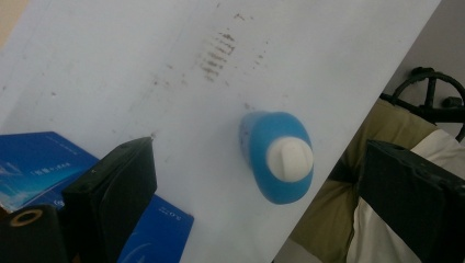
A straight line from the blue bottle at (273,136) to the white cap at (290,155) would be 25 millimetres long.
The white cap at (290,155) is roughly 32 millimetres across.
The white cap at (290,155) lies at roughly 161 millimetres from the camera.
